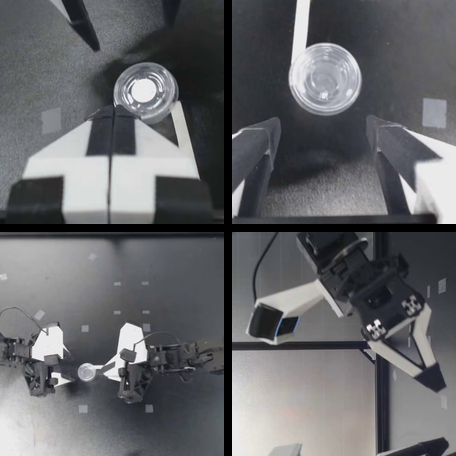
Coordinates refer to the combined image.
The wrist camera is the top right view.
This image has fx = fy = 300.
**Question:** Is the cup located at (x=325, y=79) small enough across to fit a 80mm opening?
**Answer:** Yes.

**Question:** Distance of the cup located at (x=325, y=79) from the lens?
**Answer:** ~213mm.

